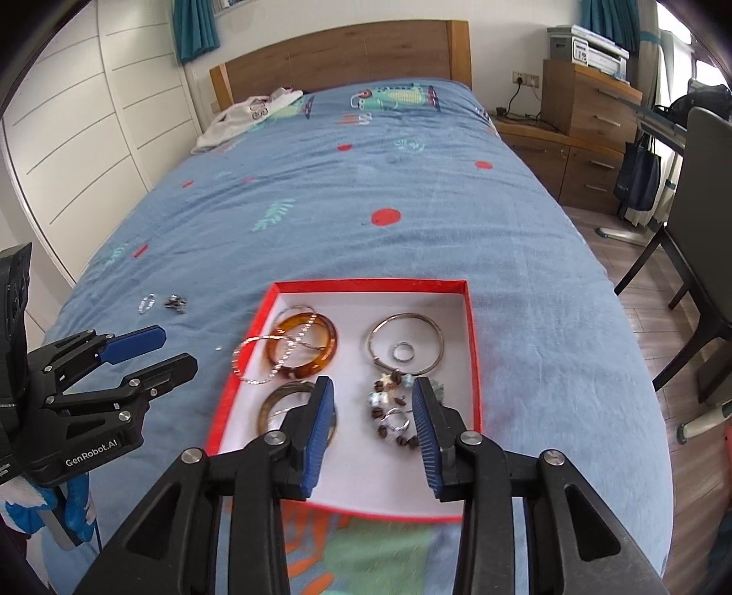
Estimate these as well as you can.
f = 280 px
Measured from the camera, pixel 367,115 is 0.897 m away.
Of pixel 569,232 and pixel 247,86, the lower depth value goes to pixel 569,232.
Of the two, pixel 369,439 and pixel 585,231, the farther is pixel 585,231.
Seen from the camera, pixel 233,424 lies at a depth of 0.214 m.
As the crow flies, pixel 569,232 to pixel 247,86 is 1.889 m.
